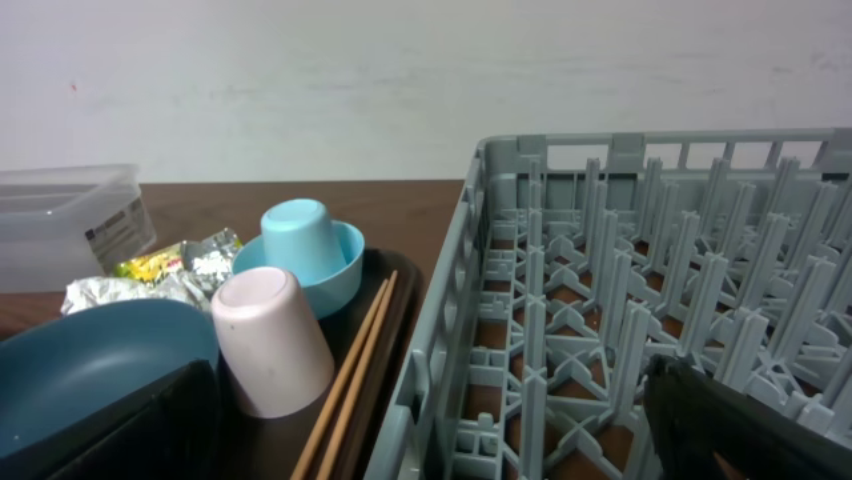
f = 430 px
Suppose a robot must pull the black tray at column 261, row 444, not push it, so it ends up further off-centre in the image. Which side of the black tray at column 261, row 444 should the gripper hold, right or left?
left

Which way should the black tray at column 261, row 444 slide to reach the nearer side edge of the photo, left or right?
left

